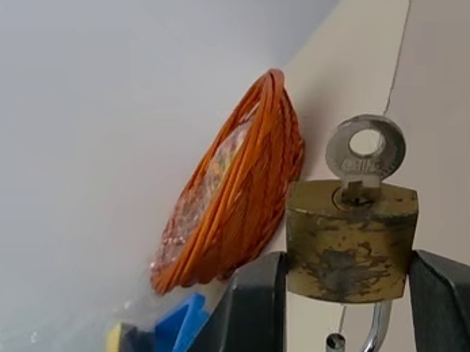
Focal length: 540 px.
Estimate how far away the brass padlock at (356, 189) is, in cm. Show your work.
Real size ≈ 3.6 cm
Edge pixels: (334, 302), (371, 115)
Size in the image = √((371 - 334)² + (302 - 115)²) = 191 px
Depth = focal length · real size / size in the image = 540 · 3.6 / 191 = 10.2 cm
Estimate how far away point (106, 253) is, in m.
0.651
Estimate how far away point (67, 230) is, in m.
0.646
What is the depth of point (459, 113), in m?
0.317
